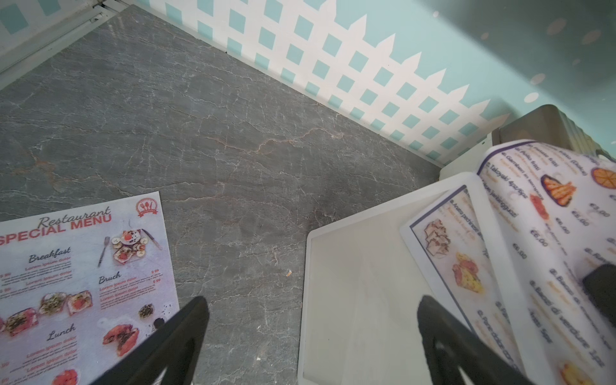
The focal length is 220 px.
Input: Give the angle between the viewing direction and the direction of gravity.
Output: ~35°
